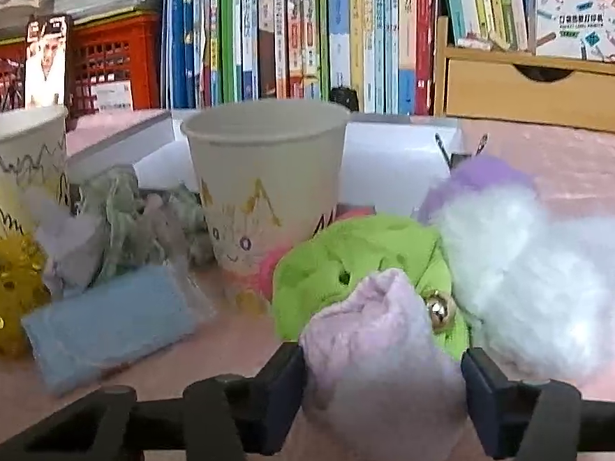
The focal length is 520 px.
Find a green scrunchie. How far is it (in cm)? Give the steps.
Position in the image: (323, 269)
Edge pixels: (273, 294), (441, 244)
Size in the image = √((441 - 273)² + (294 - 244)²) = 175 px
True size ≈ 6.6 cm
Distance = focal length × true size / size in the image = 520 × 6.6 / 175 = 19.6 cm
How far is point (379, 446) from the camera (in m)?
0.120
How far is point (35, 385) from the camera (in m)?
0.181
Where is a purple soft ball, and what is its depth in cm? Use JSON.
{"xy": [482, 171], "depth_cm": 25.5}
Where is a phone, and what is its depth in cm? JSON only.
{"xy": [47, 77], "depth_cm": 56.2}
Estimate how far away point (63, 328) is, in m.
0.191
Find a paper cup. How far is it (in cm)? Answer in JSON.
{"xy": [9, 153], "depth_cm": 22.3}
